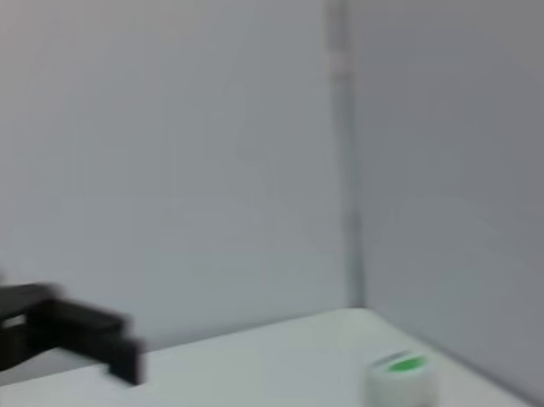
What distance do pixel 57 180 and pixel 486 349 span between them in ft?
1.307

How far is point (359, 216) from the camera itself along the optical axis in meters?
0.934

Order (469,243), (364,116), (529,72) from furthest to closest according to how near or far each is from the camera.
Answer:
1. (364,116)
2. (469,243)
3. (529,72)

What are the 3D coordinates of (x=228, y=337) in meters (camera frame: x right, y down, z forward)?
(-0.043, 0.132, 0.924)

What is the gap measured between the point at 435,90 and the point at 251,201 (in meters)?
0.216

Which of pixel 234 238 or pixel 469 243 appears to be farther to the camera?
pixel 234 238

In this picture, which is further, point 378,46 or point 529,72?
point 378,46

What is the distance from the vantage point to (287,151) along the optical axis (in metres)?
0.910

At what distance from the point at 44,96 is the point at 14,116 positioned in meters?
0.030

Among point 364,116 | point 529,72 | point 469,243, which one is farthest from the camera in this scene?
point 364,116

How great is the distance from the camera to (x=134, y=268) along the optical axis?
885 millimetres

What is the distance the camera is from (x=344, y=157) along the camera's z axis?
3.061ft

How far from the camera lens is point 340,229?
3.115 ft

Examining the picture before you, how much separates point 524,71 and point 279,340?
359mm

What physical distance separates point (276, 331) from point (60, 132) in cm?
28.4

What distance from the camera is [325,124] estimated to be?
917mm

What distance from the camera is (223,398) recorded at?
79.4cm

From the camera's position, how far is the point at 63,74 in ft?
2.686

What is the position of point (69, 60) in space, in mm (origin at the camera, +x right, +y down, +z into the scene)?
(-171, -121, 818)

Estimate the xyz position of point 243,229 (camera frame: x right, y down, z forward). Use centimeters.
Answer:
(-2.7, 2.5, 91.4)

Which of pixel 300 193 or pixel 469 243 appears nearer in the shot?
pixel 469 243

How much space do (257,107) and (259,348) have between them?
0.226 meters

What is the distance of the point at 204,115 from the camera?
2.863 ft
